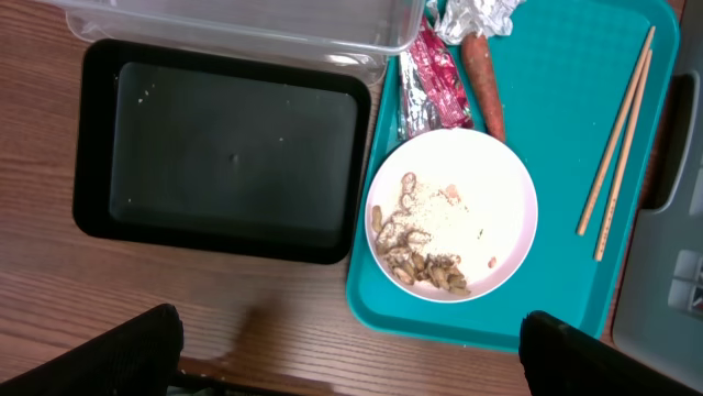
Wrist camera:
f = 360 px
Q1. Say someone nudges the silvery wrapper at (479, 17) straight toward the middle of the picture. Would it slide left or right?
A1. left

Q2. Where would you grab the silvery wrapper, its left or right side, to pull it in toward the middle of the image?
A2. left

